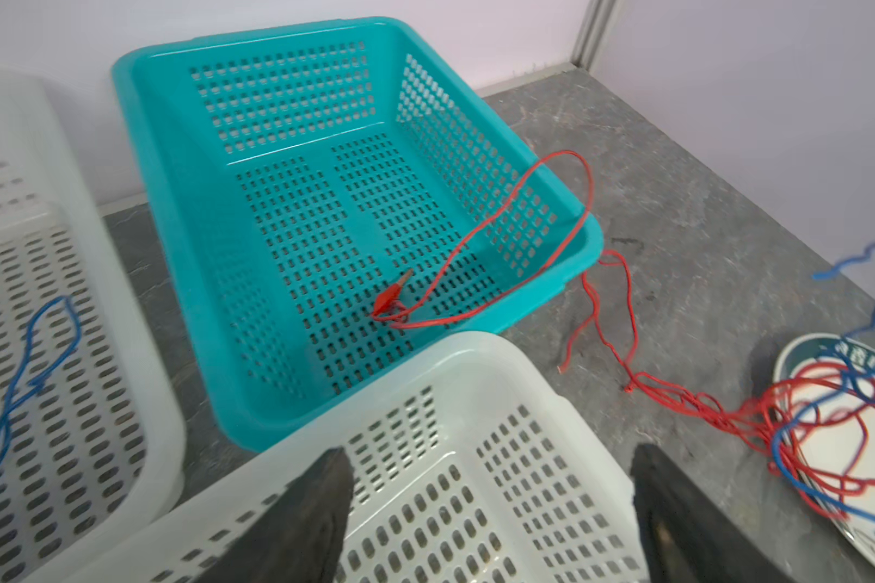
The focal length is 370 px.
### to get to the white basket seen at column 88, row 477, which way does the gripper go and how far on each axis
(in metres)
Left by 0.25 meters, down by 0.13 meters, forward by 0.09 meters

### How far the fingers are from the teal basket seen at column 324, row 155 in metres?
0.41 meters

